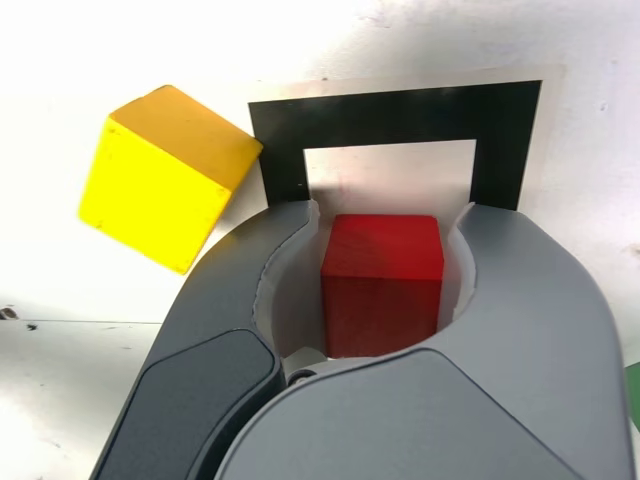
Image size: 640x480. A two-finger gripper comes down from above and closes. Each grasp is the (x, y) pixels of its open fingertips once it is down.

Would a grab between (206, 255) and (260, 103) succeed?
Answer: Yes

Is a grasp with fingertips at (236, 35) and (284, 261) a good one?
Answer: No

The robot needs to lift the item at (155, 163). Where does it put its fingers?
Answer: [[83, 148], [296, 196]]

